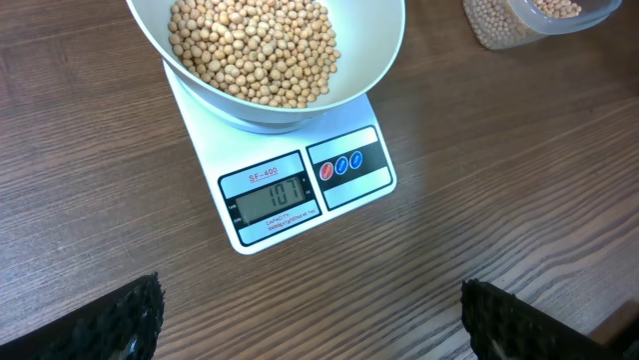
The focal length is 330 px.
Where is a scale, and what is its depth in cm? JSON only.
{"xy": [294, 173], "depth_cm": 25.7}
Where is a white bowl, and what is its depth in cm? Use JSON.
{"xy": [369, 20], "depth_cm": 23.9}
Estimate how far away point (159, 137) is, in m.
0.249
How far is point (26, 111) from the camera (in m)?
0.225
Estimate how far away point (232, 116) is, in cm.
21.8
